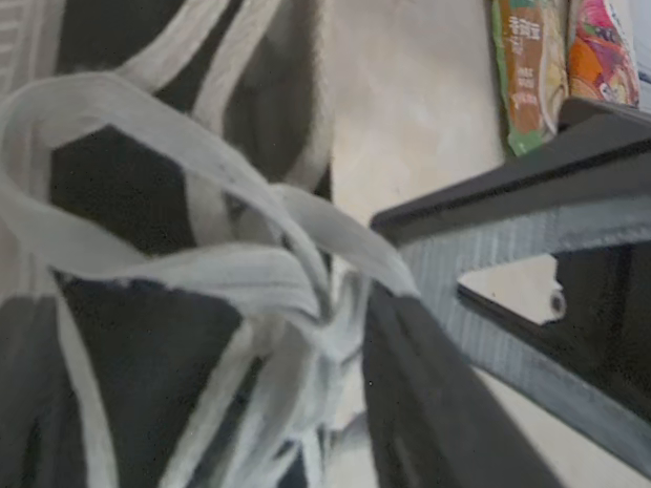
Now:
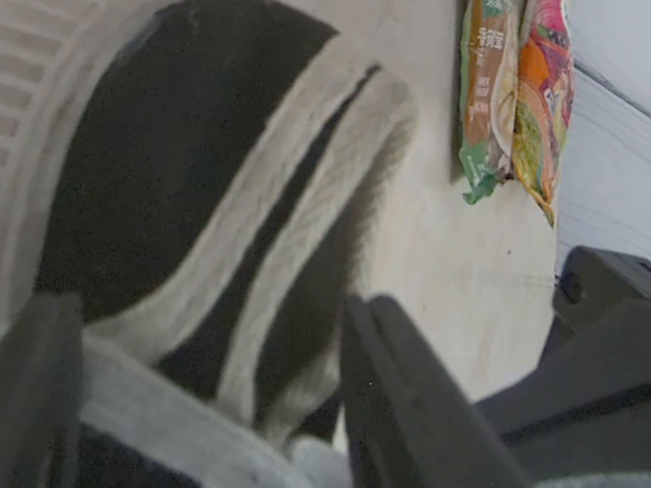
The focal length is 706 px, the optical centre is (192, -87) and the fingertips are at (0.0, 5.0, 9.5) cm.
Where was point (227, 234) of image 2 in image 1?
[194, 18]
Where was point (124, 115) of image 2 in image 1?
out of view
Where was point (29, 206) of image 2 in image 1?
[46, 16]
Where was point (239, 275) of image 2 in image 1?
[206, 45]
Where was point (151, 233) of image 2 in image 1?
[137, 22]
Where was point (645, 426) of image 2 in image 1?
[598, 176]
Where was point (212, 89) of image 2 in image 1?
out of view
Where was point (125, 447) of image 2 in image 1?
[122, 134]
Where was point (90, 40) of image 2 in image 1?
out of view
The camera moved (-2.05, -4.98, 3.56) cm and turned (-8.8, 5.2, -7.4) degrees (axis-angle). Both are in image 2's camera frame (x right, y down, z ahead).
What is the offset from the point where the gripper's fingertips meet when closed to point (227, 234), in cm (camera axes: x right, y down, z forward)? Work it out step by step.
Same point in image 1: (194, 18)
Lens distortion: small
With the camera's turn undone = (194, 18) rotated by (8.8, -5.2, 7.4) degrees = (124, -95)
Parallax in y = -95 - 234 = -329 px
Pixels from centre = -95 - (-87) = -8 px
Depth = (focal length · move down - pixels from centre · move ahead) / parallax = (706 · (-4.98) - (-8) · 3.56) / (-329) = (-3515.88 - (-28.48)) / (-329) = -3487.4 / (-329) = 10.6 cm
Right of the camera ≈ 0.5 cm
Down from the camera ≈ 4.5 cm
From the fingertips = (right, down, depth) - fingertips = (0.5, 4.5, 10.6) - (0.0, 5.0, 9.5) = (0.5, -0.5, 1.1) cm
If I closed now, would that point be between the fingertips? maybe
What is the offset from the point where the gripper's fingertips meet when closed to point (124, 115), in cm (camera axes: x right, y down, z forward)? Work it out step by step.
Same point in image 1: out of view, so can't triangulate
Depth by eye ≈ 11.5 cm
Right of the camera ≈ -1.1 cm
Down from the camera ≈ 3.1 cm
From the fingertips = (right, down, depth) - fingertips = (-1.1, 3.1, 11.5) - (0.0, 5.0, 9.5) = (-1.1, -1.9, 2.0) cm
If I closed now, would that point be between the fingertips? no
